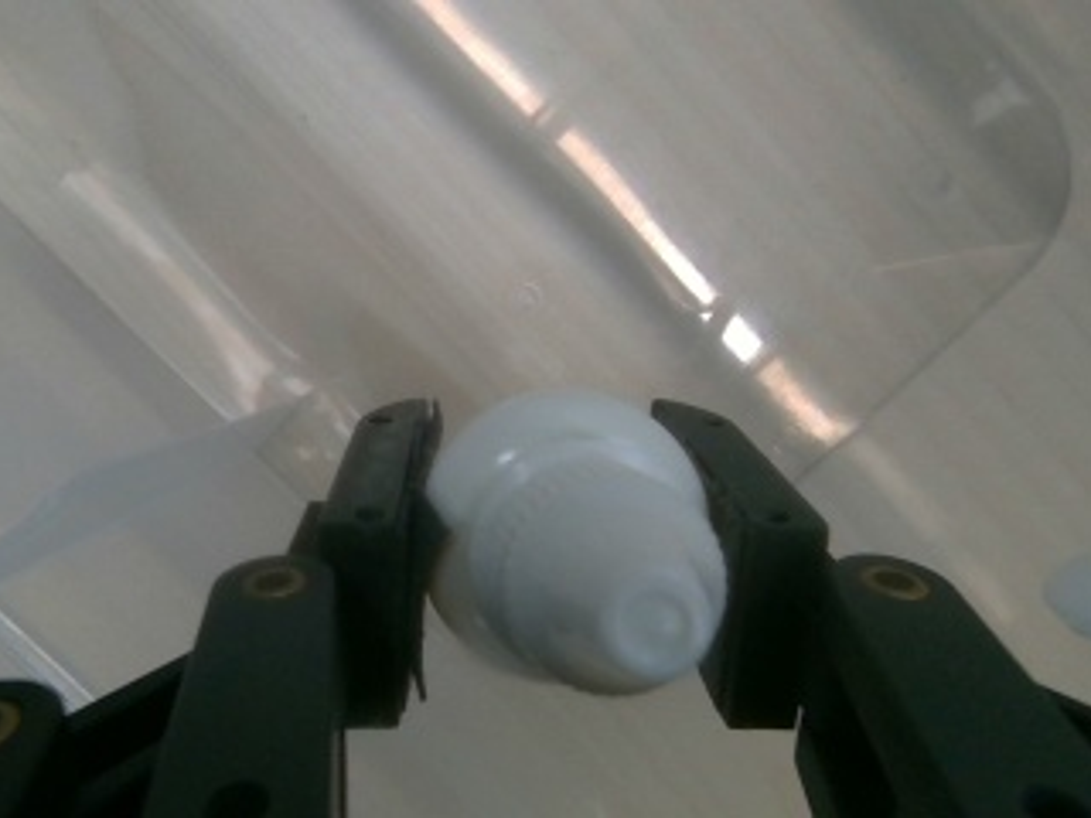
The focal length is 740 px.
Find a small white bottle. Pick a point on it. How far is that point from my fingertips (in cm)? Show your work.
Where the fingertips would meet: at (527, 452), depth ≈ 11.2 cm
Small white bottle: at (577, 587), depth ≈ 6.7 cm
Forward = object depth − fingertip depth = 6.7 − 11.2 = -4.5 cm
Right of the fingertips ≈ 0.1 cm
Down from the fingertips ≈ 1.0 cm
Distance = √(forward² + right² + down²) = √((-4.5)² + 0.1² + 1.0²) = 4.6 cm
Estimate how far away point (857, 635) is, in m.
0.06
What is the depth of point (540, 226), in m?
0.16
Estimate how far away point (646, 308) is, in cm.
16.4
